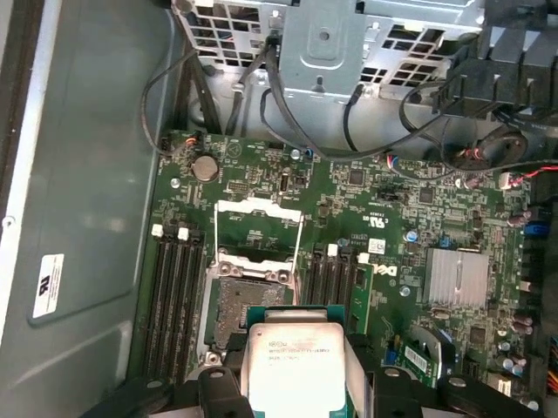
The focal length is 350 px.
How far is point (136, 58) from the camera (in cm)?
23.1
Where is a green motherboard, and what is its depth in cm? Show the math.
Location: (378, 239)
Edges: (145, 253), (519, 292)
Size in the image = √((519 − 145)² + (292 − 253)²) = 376 px
True size ≈ 30.1 cm
Distance from the camera = focal length × true size / size in the image = 350 × 30.1 / 376 = 28.0 cm
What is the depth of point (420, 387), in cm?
10.9
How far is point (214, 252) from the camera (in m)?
0.278
